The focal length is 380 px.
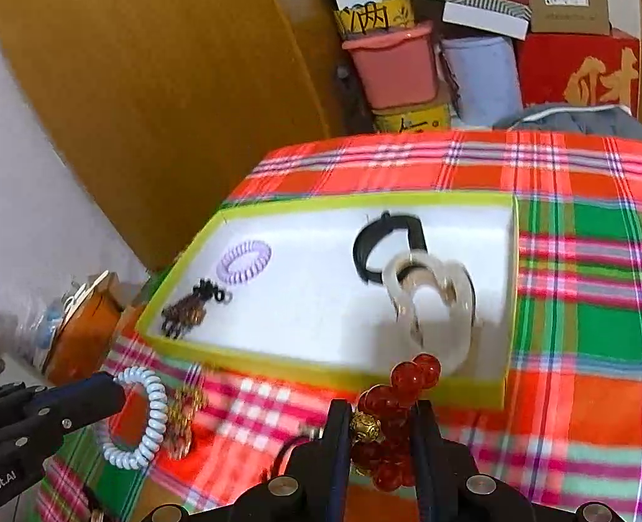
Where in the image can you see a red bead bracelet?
[393,422]

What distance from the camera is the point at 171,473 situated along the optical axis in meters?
0.218

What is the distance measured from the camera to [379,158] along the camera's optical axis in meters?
0.409

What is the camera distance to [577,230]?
240mm

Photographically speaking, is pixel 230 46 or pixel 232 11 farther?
pixel 230 46

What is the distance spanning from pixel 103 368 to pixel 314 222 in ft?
0.832

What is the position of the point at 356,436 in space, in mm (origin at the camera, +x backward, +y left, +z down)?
(-113, -10, 56)

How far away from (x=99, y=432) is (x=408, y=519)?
170mm

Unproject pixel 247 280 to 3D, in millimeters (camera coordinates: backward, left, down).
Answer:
(-327, 63, 16)

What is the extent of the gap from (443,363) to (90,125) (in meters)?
1.074

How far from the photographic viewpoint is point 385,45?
823mm

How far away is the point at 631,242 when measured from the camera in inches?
8.34

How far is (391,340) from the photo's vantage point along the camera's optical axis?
0.230 meters

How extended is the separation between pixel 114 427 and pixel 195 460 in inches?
4.13

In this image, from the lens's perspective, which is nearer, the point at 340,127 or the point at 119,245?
the point at 340,127

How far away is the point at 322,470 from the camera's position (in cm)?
8.1

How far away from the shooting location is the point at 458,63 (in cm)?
86.4

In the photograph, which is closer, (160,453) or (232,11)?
(160,453)
